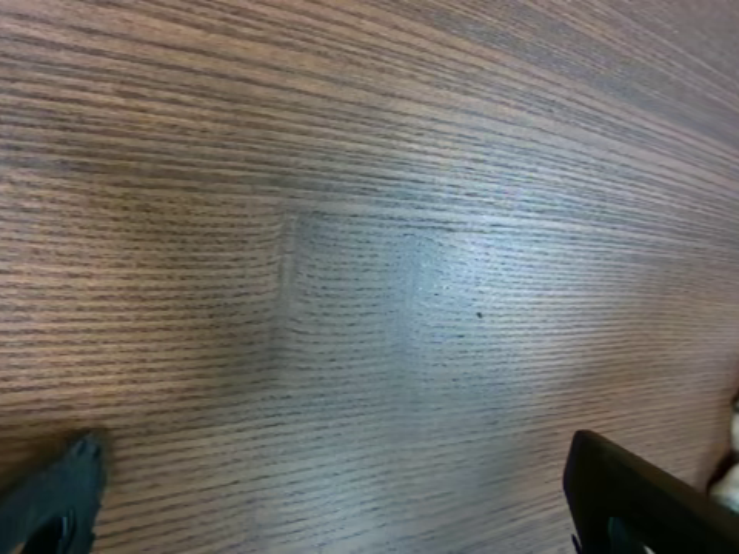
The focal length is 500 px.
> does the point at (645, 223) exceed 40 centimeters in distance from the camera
no
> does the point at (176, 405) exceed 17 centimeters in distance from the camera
no
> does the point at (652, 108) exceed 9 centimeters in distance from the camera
yes
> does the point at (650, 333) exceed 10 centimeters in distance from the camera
yes
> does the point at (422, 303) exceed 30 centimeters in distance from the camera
no
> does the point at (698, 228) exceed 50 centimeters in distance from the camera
no
